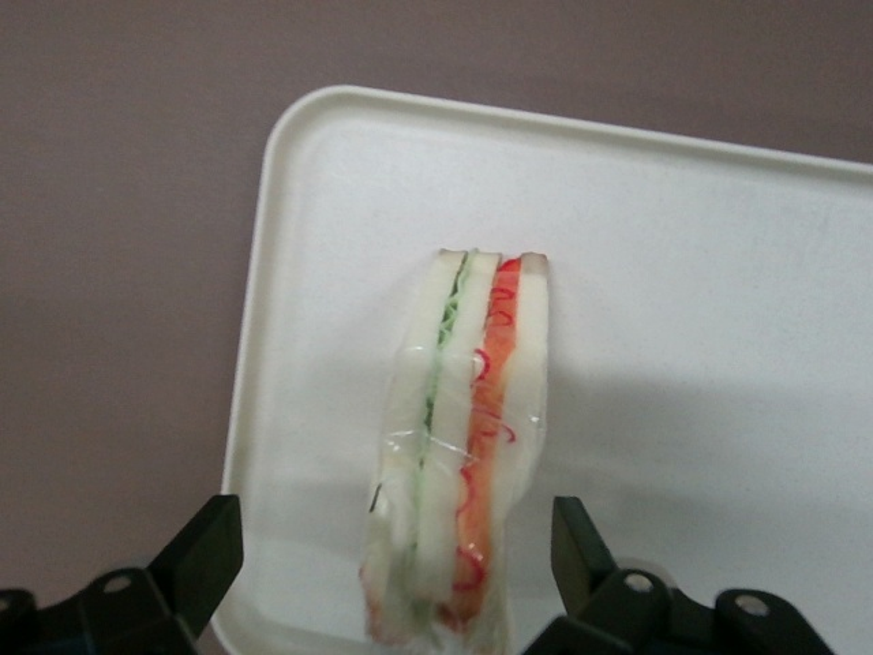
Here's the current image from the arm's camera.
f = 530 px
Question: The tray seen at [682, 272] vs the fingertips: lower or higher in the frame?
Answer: Higher.

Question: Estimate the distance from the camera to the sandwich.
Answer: 16.4 cm.

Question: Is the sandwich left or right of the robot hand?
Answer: Right.

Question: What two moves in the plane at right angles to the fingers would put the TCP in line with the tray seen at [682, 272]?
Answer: Right: 11.5 cm / up: 6.8 cm.

